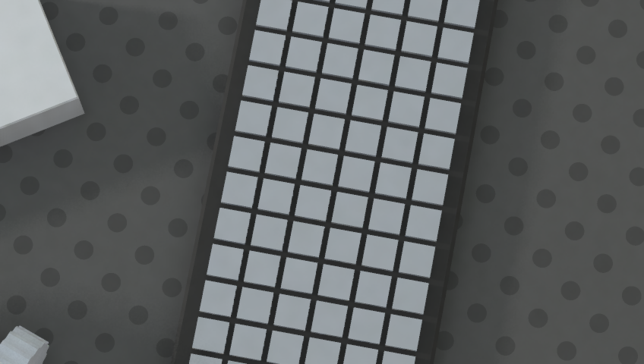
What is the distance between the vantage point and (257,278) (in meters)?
1.308

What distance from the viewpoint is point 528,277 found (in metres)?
1.325

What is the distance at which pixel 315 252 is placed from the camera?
131.0cm

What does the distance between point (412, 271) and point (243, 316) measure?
0.290 feet

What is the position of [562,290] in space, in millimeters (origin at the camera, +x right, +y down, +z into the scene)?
(123, 56, 1324)

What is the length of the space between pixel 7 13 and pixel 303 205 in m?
0.179

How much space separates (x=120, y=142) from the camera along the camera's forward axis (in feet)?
4.395

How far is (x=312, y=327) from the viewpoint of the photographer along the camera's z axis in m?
1.303

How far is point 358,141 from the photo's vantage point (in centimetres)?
132.3

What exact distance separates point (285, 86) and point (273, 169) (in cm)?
4.4

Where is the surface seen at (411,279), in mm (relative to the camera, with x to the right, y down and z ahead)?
(45, 49, 1311)

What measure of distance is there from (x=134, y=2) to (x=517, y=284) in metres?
0.248

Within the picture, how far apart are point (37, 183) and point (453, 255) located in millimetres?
217

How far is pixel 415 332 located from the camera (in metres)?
1.302

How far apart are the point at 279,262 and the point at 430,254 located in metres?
0.076

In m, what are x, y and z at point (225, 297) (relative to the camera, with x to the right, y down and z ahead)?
(-0.048, 0.058, 1.306)

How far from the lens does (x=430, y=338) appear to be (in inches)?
51.36

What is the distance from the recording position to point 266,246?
1311 millimetres
